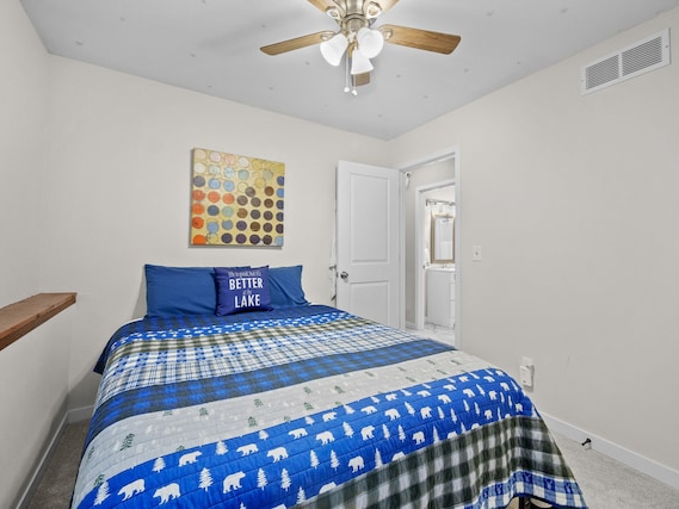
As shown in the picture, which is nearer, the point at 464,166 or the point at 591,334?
the point at 591,334

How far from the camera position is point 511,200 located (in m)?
2.51

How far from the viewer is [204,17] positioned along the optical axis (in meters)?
1.88

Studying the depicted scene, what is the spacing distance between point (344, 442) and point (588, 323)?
6.35 feet

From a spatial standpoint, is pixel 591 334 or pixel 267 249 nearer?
pixel 591 334

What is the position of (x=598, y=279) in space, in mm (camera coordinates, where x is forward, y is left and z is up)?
(2002, -1563, -151)

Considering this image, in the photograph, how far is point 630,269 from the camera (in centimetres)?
186

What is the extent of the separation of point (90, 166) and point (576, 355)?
3477 mm

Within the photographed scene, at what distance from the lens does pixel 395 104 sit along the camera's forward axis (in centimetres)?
291

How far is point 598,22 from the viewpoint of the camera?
182cm

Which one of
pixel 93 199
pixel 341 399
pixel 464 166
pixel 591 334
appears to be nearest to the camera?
pixel 341 399

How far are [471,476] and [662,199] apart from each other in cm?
176

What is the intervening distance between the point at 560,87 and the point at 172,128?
2.80m

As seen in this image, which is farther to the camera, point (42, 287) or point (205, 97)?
point (205, 97)

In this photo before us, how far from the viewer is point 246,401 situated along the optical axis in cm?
101

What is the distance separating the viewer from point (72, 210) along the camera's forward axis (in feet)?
7.70

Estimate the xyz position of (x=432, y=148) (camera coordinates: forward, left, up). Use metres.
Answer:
(3.23, -0.90, 1.02)

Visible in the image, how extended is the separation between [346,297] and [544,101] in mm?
2237

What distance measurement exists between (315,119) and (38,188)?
2170 millimetres

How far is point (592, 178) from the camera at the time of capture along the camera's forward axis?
6.66ft

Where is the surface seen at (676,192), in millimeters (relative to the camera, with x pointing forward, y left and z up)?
(1693, -1727, 318)

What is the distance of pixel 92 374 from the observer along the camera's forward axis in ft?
7.93

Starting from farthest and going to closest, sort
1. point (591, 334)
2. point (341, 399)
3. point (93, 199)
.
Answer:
point (93, 199) > point (591, 334) > point (341, 399)
